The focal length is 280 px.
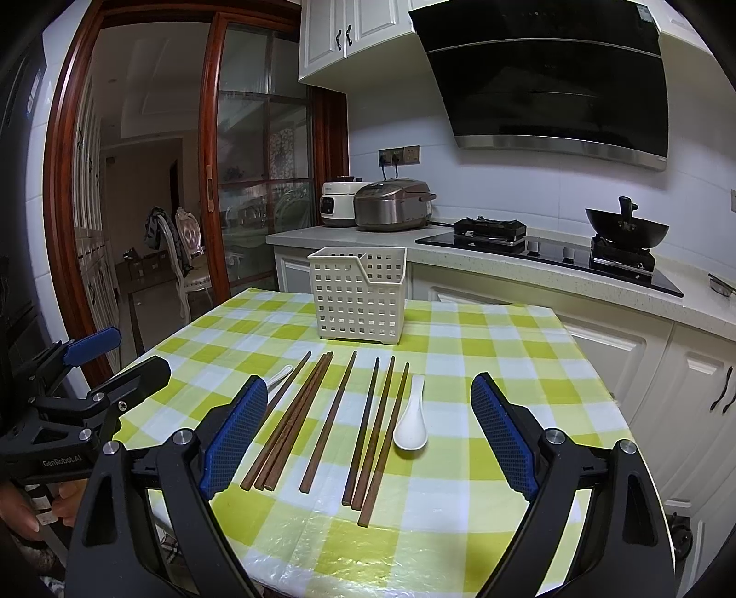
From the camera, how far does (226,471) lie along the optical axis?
2.96 inches

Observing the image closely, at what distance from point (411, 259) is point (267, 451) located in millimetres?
630

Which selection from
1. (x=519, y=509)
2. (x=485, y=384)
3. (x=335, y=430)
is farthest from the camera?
(x=335, y=430)

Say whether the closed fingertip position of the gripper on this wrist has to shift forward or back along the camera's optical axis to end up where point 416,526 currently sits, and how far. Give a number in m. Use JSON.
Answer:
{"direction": "forward", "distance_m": 0.051}

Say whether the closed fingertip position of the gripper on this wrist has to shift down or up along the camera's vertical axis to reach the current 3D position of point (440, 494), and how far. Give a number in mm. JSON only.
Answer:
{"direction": "down", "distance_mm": 135}

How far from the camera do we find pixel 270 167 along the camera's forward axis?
1.340m

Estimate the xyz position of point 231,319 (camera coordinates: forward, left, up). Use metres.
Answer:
(0.587, 0.314, -0.034)

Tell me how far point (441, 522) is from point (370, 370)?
0.811 feet

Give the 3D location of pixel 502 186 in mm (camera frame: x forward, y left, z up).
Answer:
(1056, -570, 508)

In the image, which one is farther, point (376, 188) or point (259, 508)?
point (376, 188)

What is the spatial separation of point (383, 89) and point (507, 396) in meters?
1.591

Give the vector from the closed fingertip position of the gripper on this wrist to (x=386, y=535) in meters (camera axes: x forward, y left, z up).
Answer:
(0.044, -0.012, -0.151)

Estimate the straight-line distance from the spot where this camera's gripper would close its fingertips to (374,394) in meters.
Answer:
0.236

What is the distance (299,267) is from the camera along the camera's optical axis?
3.897 ft

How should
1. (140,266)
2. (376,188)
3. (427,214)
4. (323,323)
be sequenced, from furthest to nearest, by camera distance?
1. (140,266)
2. (427,214)
3. (376,188)
4. (323,323)

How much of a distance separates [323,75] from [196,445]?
158.7 cm

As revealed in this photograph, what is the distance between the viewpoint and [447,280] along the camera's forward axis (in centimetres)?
74.6

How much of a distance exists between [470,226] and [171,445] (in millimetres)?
938

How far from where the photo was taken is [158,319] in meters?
2.426

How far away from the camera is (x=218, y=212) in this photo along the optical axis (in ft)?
3.768

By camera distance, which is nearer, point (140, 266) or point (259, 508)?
point (259, 508)

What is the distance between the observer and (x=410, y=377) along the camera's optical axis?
383mm

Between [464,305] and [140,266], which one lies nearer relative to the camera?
[464,305]

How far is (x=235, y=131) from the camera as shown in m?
1.110

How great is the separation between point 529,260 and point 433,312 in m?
0.291

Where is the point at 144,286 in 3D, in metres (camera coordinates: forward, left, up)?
(3.714, 3.855, 0.306)

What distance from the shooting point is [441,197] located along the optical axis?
126.7 cm
